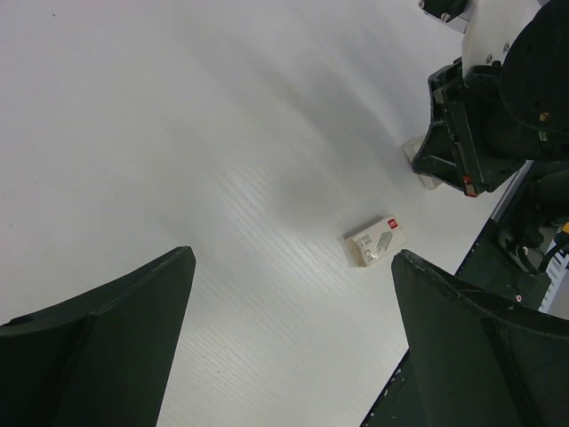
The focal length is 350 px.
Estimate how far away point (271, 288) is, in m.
0.293
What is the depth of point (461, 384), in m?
0.087
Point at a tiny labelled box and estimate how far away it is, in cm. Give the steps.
Position in the image: (370, 245)
Edge pixels: (352, 255), (402, 229)
Span in pixels = sqrt((402 - 352)^2 + (255 - 229)^2) = 56 px
Physical span: about 5.4 cm
Distance from the camera = focal length * physical span / span in pixels = 350 * 5.4 / 56 = 33.8 cm
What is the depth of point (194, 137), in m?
0.285
